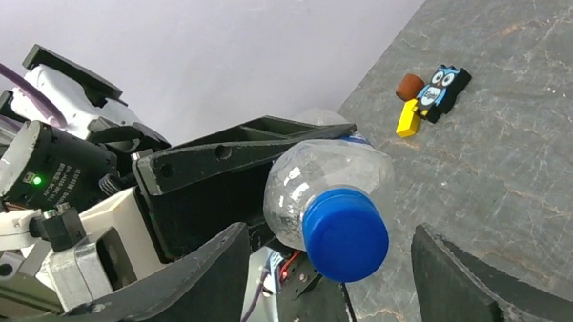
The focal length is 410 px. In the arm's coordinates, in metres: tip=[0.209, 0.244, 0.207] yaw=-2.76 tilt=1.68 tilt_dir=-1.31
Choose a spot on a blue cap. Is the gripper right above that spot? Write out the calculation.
Blue cap: at (346, 238)
Spot straight below the gripper: (330, 229)
Gap right in the picture: about 0.005 m
Gap up in the picture: about -0.005 m
Picture right, in the arm's axes = (cos(yaw), sin(yaw)) = (cos(-2.76), sin(-2.76)) = (-0.928, -0.372)
Picture up, in the arm's axes = (-sin(yaw), cos(yaw)) = (0.372, -0.928)
Move = gap right * picture right + gap up * picture up = 0.005 * (-0.928, -0.372) + (-0.005) * (0.372, -0.928) = (-0.007, 0.003) m
Target = tip + move = (0.209, 0.244) + (-0.007, 0.003) = (0.202, 0.247) m
Distance to move = sqrt((-0.007)^2 + 0.003^2) = 0.008 m
Lined up (within 0.02 m)? 0.008 < 0.02, so yes
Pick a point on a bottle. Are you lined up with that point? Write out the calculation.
Bottle: at (320, 160)
Spot straight below the gripper: (330, 229)
Gap right in the picture: about -0.007 m
Gap up in the picture: about 0.047 m
Picture right, in the arm's axes = (cos(yaw), sin(yaw)) = (cos(-2.76), sin(-2.76)) = (-0.928, -0.372)
Picture up, in the arm's axes = (-sin(yaw), cos(yaw)) = (0.372, -0.928)
Move = gap right * picture right + gap up * picture up = -0.007 * (-0.928, -0.372) + 0.047 * (0.372, -0.928) = (0.024, -0.041) m
Target = tip + move = (0.209, 0.244) + (0.024, -0.041) = (0.233, 0.203) m
Distance to move = sqrt(0.024^2 + (-0.041)^2) = 0.048 m
Lined up (within 0.02 m)? 0.048 >= 0.02, so no
